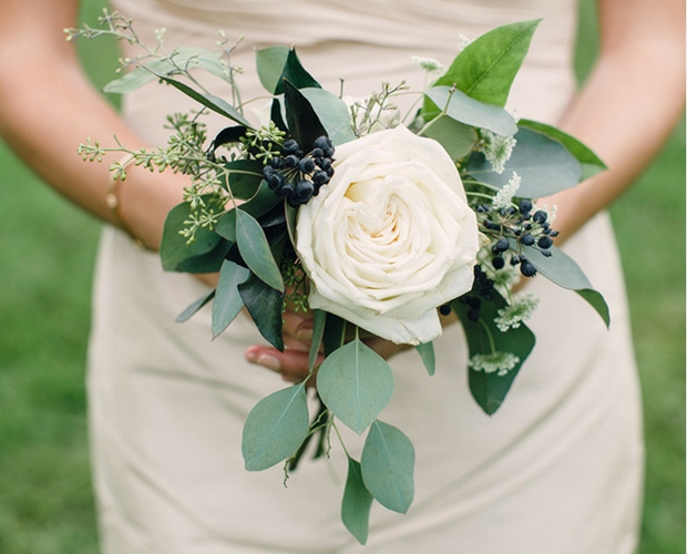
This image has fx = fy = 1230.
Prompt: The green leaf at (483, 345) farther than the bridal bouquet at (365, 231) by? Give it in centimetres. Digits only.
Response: 13.2

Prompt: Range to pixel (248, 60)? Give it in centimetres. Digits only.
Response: 86.7

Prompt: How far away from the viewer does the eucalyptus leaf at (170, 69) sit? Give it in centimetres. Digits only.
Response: 71.2

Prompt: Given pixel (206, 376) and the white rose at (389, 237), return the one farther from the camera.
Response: pixel (206, 376)

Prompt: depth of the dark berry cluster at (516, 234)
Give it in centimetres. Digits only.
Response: 65.6

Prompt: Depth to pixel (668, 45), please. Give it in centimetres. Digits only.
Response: 90.7

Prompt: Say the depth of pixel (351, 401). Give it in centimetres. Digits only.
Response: 62.7

